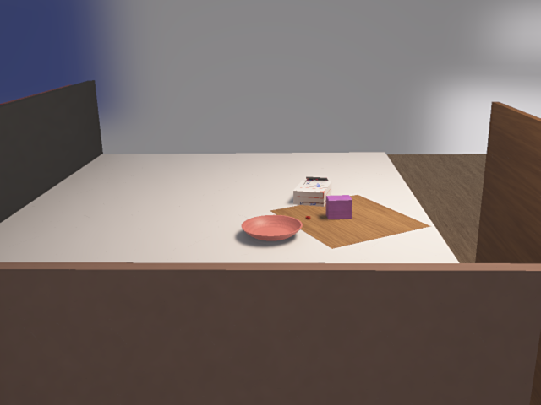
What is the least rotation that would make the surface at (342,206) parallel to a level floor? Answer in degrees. 90 degrees
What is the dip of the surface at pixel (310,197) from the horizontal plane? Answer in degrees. 90 degrees
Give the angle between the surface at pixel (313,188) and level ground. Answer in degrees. 2 degrees
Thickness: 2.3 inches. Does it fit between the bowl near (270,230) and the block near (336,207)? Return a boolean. true
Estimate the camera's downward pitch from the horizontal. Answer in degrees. 18 degrees
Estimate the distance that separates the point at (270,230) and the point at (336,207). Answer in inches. 6.1 inches
